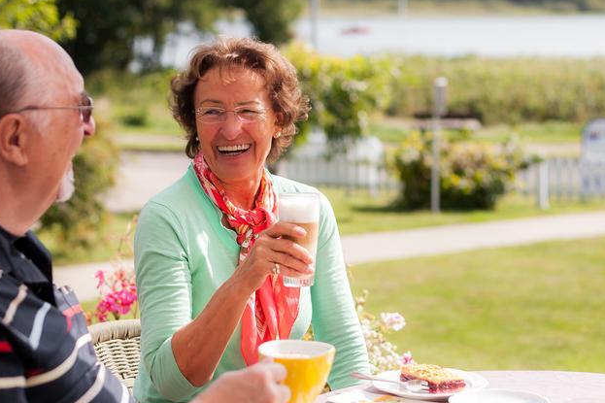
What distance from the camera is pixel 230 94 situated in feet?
9.72

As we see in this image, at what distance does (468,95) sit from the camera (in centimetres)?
3668

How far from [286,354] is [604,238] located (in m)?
10.5

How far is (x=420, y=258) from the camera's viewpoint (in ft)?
34.6

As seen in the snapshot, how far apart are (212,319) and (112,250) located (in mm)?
8850

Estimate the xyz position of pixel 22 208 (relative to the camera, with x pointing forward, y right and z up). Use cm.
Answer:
(178, -48, -1)

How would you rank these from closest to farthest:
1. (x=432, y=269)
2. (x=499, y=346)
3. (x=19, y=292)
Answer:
(x=19, y=292)
(x=499, y=346)
(x=432, y=269)

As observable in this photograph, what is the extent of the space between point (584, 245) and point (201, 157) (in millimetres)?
9043

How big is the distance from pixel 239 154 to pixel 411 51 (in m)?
50.3

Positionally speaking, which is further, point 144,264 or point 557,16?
point 557,16

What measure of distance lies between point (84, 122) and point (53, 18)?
7521mm

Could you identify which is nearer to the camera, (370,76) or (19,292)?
(19,292)

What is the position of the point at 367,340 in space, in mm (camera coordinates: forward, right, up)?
(4392, 282, -603)

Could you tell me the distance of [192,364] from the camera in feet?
8.42

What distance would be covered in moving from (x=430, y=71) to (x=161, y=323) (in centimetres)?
3847

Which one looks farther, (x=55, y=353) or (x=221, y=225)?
(x=221, y=225)

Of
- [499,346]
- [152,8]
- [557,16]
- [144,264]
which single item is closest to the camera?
[144,264]

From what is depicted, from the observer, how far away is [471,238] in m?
12.0

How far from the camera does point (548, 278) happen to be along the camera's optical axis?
957 centimetres

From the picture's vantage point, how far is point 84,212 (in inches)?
413

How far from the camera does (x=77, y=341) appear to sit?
189cm

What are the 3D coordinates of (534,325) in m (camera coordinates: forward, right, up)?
(7.75, 1.79, -0.96)

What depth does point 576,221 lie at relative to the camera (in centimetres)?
1324
